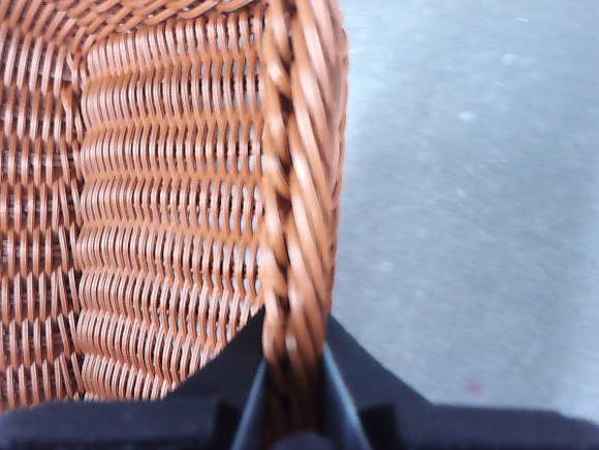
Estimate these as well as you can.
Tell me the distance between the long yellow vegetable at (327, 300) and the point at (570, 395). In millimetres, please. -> The camera can't see the long yellow vegetable from here.
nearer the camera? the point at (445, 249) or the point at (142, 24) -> The point at (142, 24)
